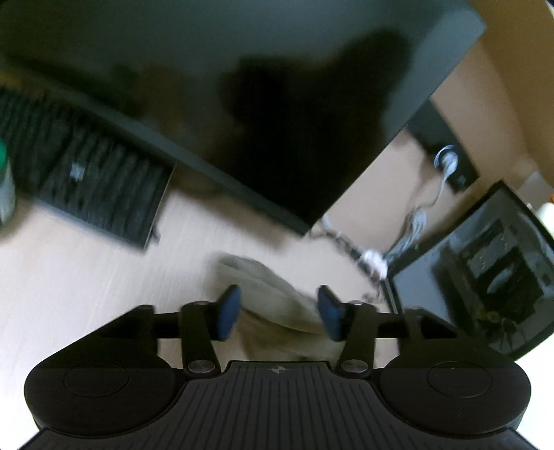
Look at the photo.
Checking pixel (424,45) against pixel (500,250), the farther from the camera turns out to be pixel (500,250).
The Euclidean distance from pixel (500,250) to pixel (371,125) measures 405 mm.
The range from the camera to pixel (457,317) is 412 mm.
